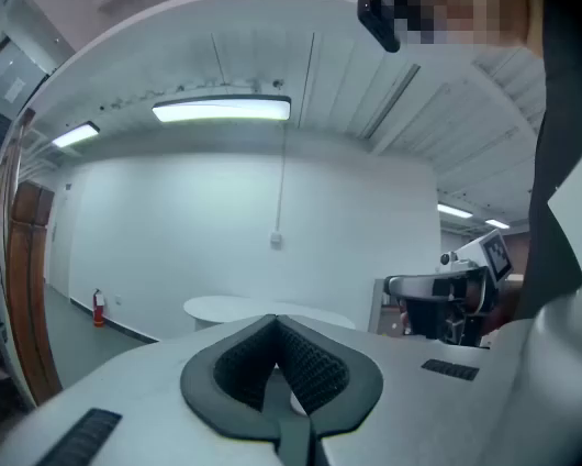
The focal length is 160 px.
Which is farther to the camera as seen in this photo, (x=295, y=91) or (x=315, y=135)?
(x=315, y=135)

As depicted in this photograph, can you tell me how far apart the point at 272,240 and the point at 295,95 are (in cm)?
131.6

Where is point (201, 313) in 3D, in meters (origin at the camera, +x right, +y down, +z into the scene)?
(-0.530, 0.491, 0.851)

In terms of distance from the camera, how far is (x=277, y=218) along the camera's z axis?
1.49 meters

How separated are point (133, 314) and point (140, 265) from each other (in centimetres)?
56.2

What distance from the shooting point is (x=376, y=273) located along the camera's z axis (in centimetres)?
151.3

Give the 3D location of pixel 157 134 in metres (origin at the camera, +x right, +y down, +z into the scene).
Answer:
(-1.613, -1.243, 1.495)

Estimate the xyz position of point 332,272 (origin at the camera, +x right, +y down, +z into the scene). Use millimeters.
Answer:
(375, 351, 1474)

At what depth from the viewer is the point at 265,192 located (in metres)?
1.52

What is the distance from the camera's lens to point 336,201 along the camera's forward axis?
156.9 centimetres

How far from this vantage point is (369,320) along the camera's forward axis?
143.9 cm

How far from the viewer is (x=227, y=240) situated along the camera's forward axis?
4.674 feet

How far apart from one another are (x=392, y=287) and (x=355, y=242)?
1427mm

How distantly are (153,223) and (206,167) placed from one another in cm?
81.1

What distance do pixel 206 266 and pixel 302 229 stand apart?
0.94m

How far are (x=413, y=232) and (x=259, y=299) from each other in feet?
5.64

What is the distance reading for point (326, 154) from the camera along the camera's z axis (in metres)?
1.63

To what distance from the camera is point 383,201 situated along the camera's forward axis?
5.315 ft

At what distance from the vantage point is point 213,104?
3.195 feet

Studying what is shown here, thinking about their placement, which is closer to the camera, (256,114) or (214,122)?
(256,114)
